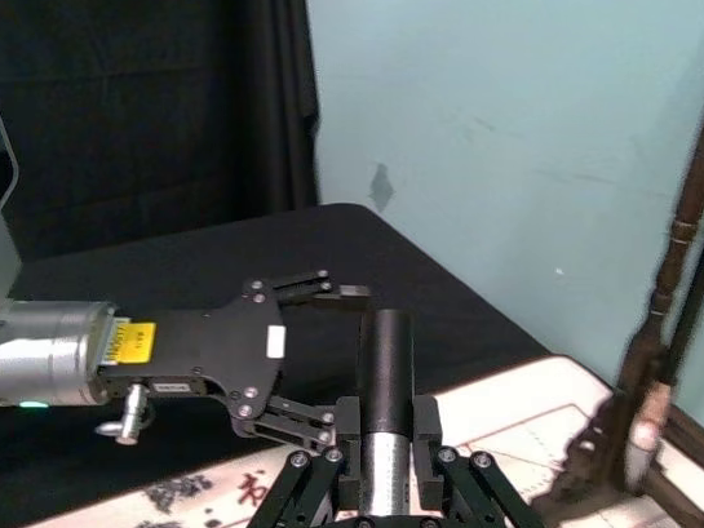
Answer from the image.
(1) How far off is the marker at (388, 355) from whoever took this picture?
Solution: about 167 mm
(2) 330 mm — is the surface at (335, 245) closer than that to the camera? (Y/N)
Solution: N
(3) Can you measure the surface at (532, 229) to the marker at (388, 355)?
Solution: about 338 mm
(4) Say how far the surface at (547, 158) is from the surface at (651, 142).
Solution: about 97 mm
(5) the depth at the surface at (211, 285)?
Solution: about 596 mm
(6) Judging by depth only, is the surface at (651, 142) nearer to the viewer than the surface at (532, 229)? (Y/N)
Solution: Y
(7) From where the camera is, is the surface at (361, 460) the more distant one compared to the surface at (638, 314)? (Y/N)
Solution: N
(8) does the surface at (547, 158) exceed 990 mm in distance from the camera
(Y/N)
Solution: N
